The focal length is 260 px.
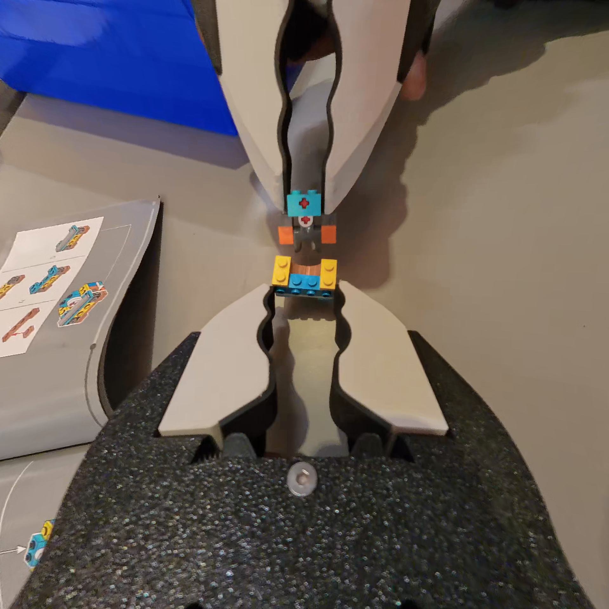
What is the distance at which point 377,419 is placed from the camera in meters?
0.064

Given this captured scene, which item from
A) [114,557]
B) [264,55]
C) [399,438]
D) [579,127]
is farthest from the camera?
[579,127]

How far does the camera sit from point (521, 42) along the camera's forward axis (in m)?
0.209

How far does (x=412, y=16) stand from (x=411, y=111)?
136mm

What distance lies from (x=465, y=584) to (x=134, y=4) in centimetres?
25.3

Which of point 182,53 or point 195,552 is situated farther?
point 182,53

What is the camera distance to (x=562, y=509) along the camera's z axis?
0.388ft

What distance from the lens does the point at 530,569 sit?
1.55 inches

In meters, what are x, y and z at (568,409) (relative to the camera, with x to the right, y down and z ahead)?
(0.134, 0.054, 0.130)

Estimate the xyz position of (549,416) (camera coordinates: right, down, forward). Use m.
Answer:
(0.125, 0.057, 0.130)

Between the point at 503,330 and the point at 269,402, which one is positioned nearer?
the point at 269,402

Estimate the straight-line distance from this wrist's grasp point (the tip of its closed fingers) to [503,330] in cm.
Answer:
11.6

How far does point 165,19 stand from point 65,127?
18.0 centimetres

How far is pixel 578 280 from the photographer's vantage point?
14.8 centimetres

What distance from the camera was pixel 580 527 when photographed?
116 mm

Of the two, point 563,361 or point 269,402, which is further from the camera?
point 563,361

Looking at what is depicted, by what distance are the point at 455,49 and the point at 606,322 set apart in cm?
24.0

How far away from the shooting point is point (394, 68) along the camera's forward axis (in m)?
0.093

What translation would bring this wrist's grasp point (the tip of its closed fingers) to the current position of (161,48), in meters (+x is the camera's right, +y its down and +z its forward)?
(-0.087, -0.147, 0.012)

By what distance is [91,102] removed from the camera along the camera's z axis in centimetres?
23.7

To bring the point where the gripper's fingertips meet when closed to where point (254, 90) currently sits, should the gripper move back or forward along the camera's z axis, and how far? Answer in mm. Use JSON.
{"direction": "back", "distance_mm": 45}

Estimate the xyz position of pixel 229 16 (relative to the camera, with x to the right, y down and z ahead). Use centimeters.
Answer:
(-2.6, -10.1, 9.0)

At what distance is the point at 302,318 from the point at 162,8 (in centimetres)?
18.1

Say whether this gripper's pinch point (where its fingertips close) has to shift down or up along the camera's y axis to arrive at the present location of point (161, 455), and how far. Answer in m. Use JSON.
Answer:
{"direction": "down", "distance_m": 0.043}

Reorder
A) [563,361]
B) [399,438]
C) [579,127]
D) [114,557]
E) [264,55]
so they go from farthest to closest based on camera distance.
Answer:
1. [579,127]
2. [563,361]
3. [264,55]
4. [399,438]
5. [114,557]

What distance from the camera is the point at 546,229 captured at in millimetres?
160

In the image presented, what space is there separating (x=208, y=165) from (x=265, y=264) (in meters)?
0.105
